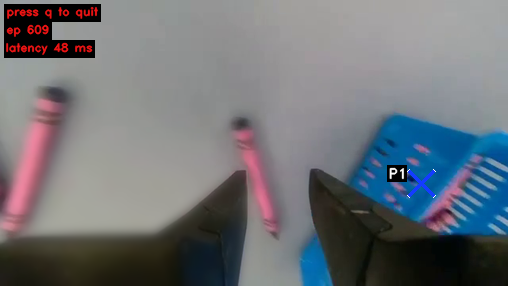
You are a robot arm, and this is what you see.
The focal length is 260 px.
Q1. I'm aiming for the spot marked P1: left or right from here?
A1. right

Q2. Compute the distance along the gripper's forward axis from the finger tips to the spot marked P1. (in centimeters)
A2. 1.0 centimetres

